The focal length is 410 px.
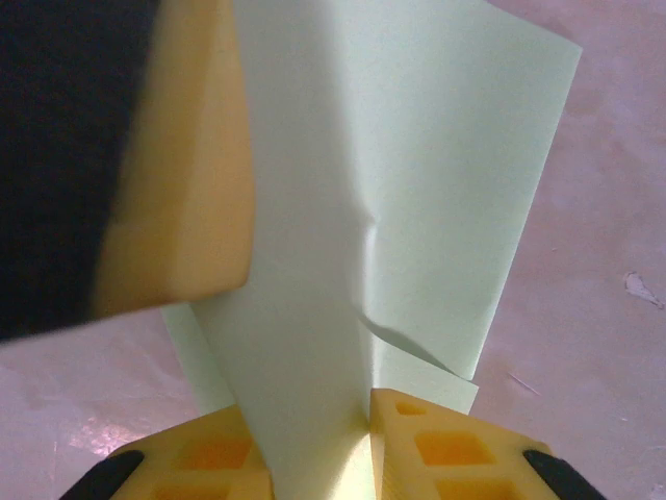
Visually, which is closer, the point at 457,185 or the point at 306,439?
the point at 306,439

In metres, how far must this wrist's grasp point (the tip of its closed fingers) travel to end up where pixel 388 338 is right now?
0.024

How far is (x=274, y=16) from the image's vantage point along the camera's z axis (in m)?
0.116

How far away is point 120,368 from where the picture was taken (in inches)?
4.23

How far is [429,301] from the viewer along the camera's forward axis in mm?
109

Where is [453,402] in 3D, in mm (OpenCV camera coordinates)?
(31, 39, 106)

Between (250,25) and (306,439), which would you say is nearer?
(306,439)

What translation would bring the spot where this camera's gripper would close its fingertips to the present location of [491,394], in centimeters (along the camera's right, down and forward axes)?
(4.1, 0.2, 1.4)

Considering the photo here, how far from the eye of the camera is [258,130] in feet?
0.360

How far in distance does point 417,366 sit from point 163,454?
0.065 metres

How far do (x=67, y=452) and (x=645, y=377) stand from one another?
0.153 meters

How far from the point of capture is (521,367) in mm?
108

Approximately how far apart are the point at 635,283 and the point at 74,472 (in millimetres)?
157

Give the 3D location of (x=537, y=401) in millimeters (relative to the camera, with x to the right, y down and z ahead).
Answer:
(54, 39, 107)

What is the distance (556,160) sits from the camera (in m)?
0.116

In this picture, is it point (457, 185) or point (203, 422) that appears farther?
point (457, 185)

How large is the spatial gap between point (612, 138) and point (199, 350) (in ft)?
0.428

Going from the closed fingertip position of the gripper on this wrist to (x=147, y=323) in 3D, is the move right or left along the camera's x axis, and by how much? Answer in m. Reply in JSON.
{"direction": "left", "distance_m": 0.050}

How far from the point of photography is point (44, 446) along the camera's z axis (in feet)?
0.344

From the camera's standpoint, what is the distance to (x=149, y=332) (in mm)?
109

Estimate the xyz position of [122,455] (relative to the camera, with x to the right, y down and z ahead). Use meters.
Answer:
(-0.032, 0.031, 0.062)

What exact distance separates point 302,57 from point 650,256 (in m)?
0.112

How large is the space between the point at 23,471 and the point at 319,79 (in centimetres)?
12.9

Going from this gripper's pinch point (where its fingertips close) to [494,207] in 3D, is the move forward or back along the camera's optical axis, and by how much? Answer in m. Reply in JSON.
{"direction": "forward", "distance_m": 0.020}

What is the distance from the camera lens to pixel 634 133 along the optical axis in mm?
117
